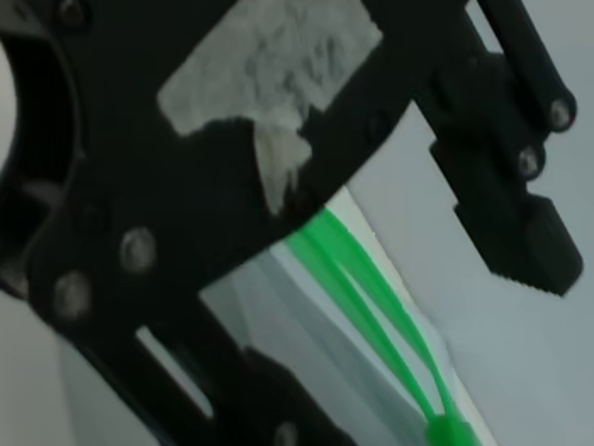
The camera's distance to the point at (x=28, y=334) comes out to 0.318 metres.
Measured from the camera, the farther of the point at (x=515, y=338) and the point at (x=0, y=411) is the point at (x=515, y=338).
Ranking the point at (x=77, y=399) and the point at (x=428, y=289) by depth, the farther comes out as the point at (x=428, y=289).
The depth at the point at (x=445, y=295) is 0.506 metres.
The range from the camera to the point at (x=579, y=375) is 0.461 metres.
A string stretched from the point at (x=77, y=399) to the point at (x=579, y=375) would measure 0.244 metres.
